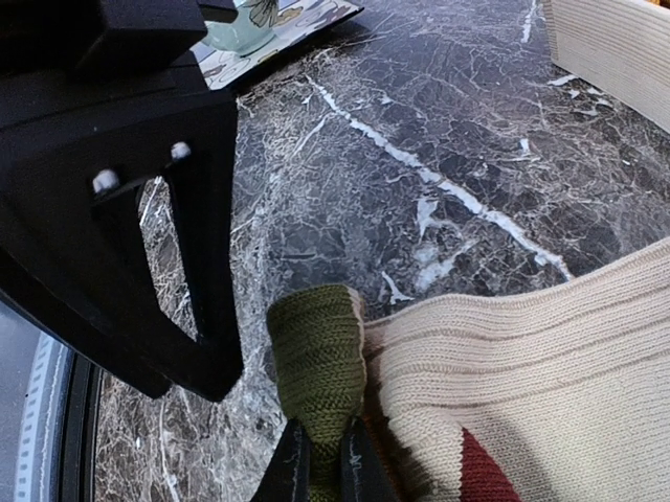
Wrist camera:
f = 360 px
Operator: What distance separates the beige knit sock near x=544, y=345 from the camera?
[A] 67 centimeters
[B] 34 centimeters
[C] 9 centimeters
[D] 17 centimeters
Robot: [C] 9 centimeters
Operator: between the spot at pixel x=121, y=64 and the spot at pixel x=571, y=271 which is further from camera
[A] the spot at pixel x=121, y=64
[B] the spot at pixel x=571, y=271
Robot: [B] the spot at pixel x=571, y=271
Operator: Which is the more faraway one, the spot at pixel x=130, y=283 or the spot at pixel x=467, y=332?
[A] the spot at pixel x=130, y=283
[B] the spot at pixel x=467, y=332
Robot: [B] the spot at pixel x=467, y=332
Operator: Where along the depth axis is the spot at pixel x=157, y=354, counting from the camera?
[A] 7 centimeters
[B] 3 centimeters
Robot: [A] 7 centimeters
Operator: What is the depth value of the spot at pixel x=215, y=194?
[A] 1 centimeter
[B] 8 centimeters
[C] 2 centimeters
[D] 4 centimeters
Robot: [B] 8 centimeters
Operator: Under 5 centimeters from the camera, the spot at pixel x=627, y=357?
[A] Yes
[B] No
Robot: [B] No
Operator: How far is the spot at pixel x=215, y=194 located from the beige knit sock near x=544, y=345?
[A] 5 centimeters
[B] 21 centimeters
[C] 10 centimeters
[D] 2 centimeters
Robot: [C] 10 centimeters
